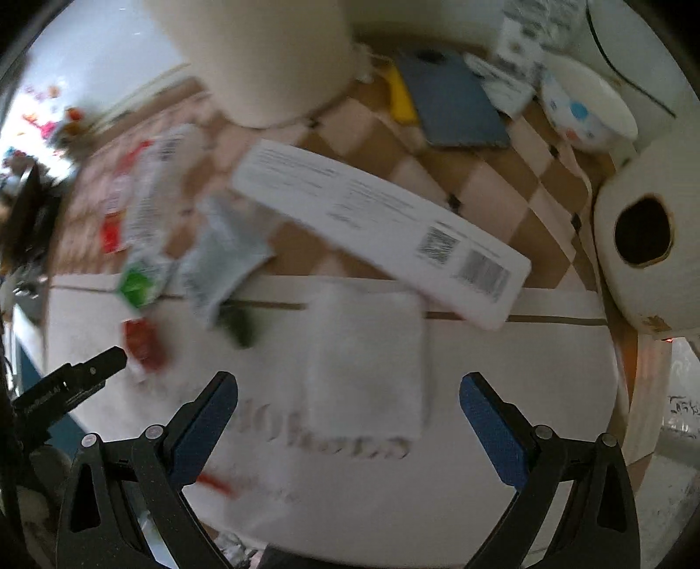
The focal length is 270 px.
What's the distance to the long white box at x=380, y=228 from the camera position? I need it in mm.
The depth is 164 millimeters.
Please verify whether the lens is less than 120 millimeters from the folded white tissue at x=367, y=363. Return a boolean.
false
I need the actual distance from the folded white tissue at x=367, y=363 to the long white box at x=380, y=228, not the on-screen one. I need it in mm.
They're about 85 millimeters apart.
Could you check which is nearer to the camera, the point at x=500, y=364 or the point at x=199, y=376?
That would be the point at x=500, y=364.
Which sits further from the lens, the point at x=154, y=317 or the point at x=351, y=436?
The point at x=154, y=317 is the farther one.
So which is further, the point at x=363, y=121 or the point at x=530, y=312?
I think the point at x=363, y=121.
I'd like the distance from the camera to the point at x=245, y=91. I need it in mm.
Approximately 170 millimeters.
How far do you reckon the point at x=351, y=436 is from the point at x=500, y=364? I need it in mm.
Somewhere around 108 millimeters.
